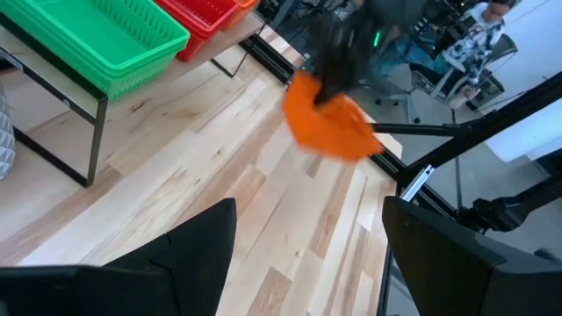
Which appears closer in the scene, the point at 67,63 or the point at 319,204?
the point at 67,63

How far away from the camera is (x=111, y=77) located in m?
0.255

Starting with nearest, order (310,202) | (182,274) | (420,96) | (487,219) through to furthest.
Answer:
(182,274) < (310,202) < (487,219) < (420,96)

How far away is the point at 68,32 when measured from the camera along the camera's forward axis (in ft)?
0.788

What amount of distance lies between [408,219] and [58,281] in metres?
0.085

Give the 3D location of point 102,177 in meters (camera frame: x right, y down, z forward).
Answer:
(-0.264, 0.024, 0.410)

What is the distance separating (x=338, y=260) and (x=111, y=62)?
0.502 m

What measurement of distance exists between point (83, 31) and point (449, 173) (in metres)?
3.666

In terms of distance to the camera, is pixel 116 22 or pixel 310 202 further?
pixel 310 202

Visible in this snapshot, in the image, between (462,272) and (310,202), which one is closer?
(462,272)

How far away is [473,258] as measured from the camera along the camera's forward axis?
0.062 m

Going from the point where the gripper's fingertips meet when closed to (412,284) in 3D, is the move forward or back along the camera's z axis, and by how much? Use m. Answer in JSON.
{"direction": "back", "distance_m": 0.023}

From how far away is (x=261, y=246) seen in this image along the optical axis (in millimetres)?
493

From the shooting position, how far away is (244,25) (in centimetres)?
54.9

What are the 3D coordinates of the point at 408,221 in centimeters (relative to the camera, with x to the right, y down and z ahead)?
(3.9, 1.9, 8.8)

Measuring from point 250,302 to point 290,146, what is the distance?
1.154 feet

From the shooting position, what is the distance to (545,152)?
13.176 ft

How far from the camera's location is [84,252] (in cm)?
35.5

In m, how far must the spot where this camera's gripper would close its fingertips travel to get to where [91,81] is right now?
0.270

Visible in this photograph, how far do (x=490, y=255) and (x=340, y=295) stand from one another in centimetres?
52.4

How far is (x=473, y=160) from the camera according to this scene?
12.770ft

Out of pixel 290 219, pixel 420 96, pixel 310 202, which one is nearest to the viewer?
pixel 290 219

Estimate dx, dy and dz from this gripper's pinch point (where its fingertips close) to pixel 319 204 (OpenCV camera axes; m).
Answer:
(0.067, 0.075, 0.513)

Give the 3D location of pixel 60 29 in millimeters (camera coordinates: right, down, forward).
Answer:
(-190, -112, 239)

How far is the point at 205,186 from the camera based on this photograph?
1.621ft

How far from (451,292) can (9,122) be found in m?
0.430

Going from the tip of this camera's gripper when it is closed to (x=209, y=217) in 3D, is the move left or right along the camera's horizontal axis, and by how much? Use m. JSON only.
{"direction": "left", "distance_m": 0.033}
